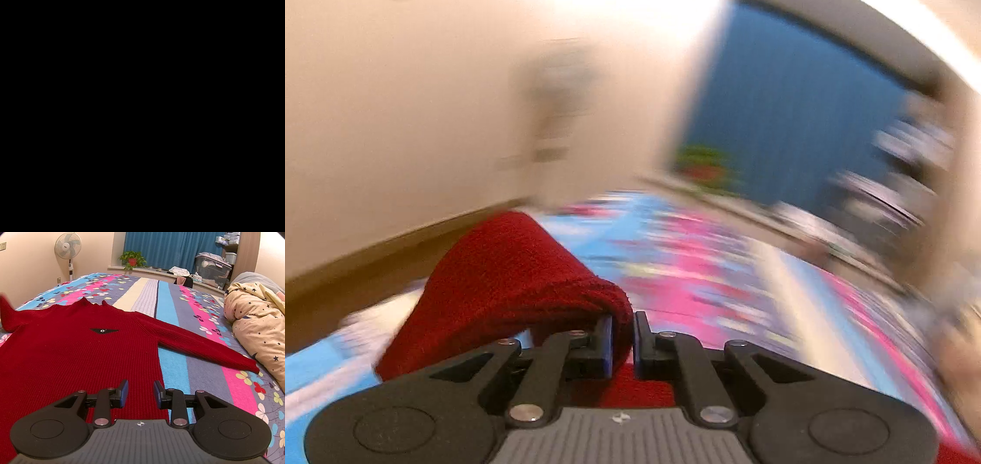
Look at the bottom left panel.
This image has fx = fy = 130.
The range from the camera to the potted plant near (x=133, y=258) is 1.751m.
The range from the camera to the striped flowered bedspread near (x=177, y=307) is 0.710m.
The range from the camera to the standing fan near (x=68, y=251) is 1.299m.
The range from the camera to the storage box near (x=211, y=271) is 1.547m.
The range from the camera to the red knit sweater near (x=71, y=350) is 0.297m.
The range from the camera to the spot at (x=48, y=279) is 1.406m.
